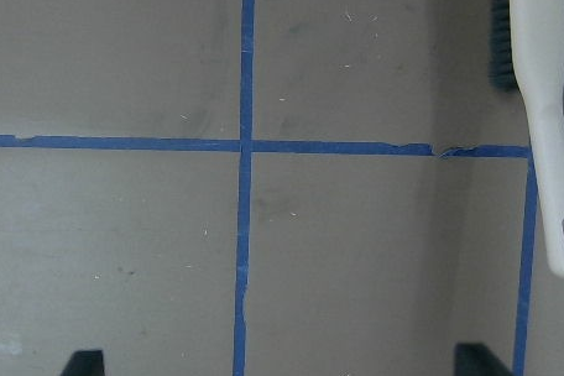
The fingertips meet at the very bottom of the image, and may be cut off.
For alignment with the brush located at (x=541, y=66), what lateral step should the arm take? 21 cm to the right to line up with the brush located at (x=541, y=66).
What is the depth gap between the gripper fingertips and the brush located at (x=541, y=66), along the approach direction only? Still 26 cm.
